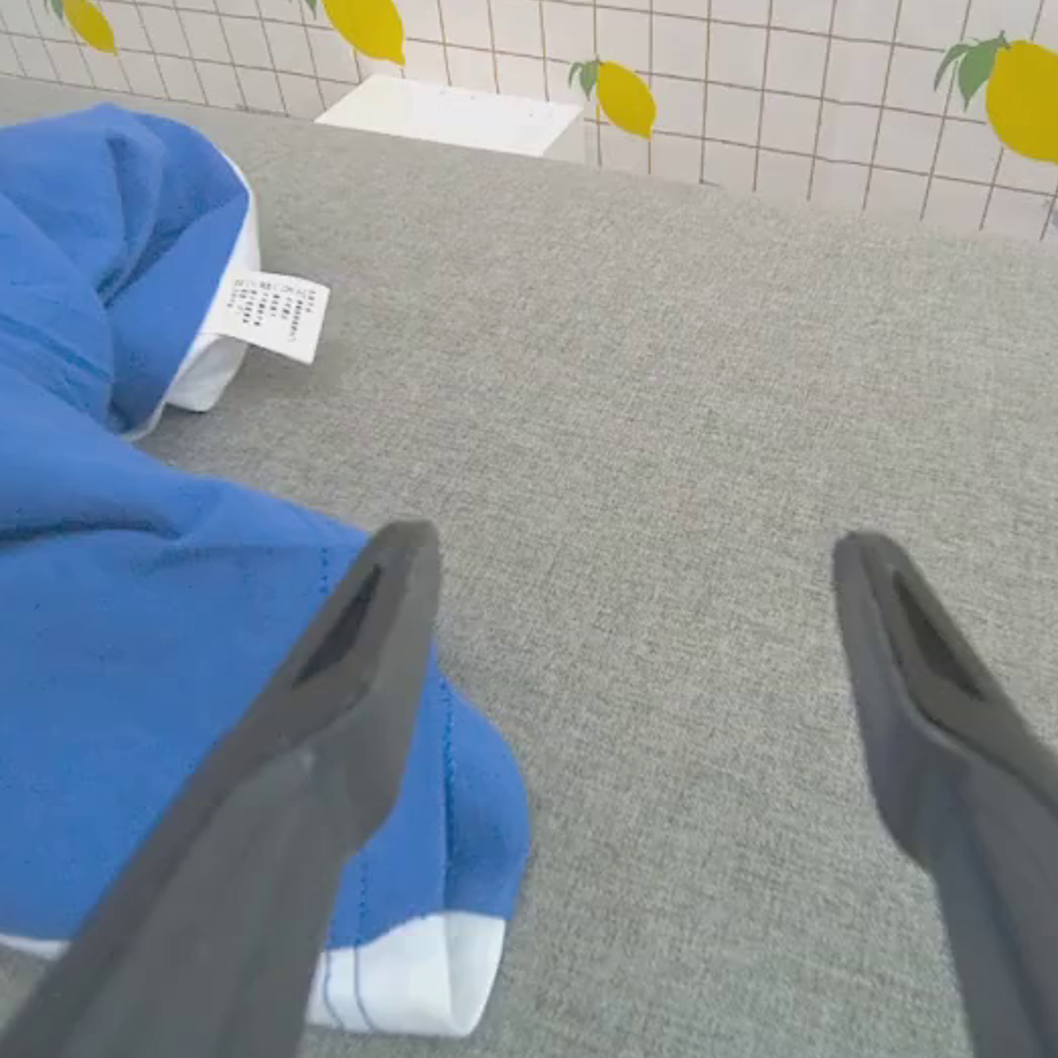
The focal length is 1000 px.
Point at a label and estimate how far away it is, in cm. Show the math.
Location: (270, 307)
Endpoints: (222, 295), (321, 326)
Span in pixels = sqrt((321 - 222)**2 + (326 - 295)**2) = 104 px
Real span ~ 2.6 cm
Depth = focal length * real span / span in pixels = 1000 * 2.6 / 104 = 25.0 cm
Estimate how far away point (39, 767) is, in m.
0.154
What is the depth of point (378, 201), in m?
0.351
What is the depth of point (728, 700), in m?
0.197
